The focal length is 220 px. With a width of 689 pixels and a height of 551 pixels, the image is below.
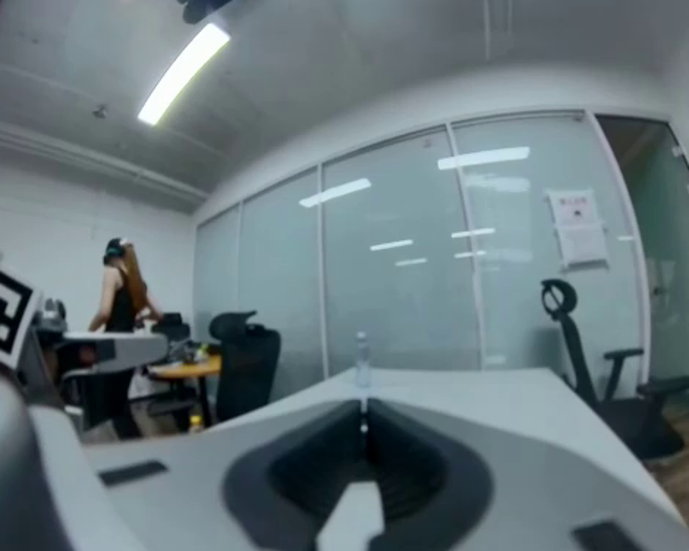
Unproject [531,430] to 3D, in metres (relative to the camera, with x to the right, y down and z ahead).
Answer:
(0.441, 0.362, 0.342)

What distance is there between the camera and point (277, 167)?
7.278 ft

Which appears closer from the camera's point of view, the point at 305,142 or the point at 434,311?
the point at 434,311

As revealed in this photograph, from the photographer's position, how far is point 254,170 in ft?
7.998

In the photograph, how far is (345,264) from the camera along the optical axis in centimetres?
162.7

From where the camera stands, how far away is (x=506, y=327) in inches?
41.05

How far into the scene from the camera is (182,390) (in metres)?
1.362

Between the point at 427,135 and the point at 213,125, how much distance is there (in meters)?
2.937

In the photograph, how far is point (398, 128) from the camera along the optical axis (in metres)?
1.581

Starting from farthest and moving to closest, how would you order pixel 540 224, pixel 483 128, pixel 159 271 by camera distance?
pixel 159 271
pixel 483 128
pixel 540 224

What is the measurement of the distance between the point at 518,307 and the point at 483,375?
526mm

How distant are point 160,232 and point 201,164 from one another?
1.335 meters

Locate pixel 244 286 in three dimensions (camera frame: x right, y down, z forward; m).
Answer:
(-1.038, 0.102, 2.188)

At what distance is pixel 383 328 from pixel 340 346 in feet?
1.178

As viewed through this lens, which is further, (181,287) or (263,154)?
(181,287)

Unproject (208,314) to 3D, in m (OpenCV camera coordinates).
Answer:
(-1.697, 0.457, 2.514)

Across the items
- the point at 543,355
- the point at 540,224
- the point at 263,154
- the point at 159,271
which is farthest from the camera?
the point at 159,271

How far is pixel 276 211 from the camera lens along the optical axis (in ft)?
6.864

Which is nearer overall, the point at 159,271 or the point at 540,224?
the point at 540,224

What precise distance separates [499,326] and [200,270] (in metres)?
3.342

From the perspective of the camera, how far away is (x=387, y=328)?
1.397 m

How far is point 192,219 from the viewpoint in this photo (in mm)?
3157

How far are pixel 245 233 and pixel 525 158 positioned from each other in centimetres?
254.6
